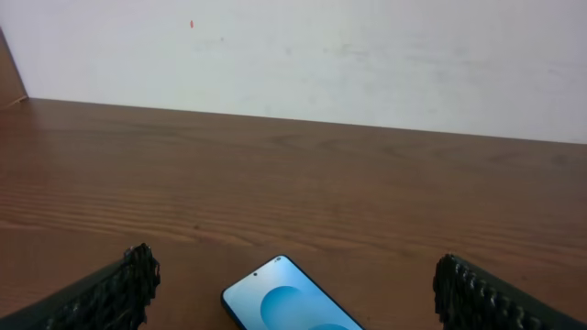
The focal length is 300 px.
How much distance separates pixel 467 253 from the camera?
1.095 ft

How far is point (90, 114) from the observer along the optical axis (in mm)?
564

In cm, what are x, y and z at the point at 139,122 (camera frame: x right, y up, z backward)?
(-29.0, 8.0, -55.1)

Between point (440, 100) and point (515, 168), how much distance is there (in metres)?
0.182

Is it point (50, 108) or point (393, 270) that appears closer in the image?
point (393, 270)

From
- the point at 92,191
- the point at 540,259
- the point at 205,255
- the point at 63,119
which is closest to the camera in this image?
the point at 205,255

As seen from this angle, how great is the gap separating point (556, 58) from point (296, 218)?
58.4 centimetres

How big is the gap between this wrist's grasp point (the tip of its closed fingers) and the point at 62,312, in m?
0.058

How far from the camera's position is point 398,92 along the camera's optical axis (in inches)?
23.11

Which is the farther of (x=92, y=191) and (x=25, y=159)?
(x=25, y=159)

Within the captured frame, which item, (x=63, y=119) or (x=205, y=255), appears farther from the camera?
(x=63, y=119)

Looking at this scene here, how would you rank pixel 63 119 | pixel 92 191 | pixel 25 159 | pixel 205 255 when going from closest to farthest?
pixel 205 255, pixel 92 191, pixel 25 159, pixel 63 119

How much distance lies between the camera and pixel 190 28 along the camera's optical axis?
0.531 metres

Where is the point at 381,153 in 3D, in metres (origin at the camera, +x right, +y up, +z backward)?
(0.148, 0.020, -0.520)

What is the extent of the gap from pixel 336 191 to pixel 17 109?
0.612 m

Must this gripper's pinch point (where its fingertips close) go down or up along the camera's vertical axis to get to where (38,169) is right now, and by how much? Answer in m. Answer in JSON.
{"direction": "up", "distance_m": 0.028}

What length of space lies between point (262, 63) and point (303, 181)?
10.36 inches

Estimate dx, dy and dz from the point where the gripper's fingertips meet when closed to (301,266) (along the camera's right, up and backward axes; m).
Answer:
(0.006, -0.068, -0.205)

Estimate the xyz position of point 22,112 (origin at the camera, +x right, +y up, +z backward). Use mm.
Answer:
(-510, 99, -549)

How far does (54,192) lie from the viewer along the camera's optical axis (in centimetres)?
36.7

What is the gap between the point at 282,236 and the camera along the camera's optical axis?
33.5 centimetres

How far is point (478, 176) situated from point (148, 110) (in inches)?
24.40

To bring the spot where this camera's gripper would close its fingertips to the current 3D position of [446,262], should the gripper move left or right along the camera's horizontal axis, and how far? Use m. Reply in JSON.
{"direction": "right", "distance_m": 0.047}

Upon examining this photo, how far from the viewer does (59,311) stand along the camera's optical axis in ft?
0.199

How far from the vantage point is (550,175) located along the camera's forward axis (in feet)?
1.656

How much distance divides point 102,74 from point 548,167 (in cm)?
85.2

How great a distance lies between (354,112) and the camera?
2.000 feet
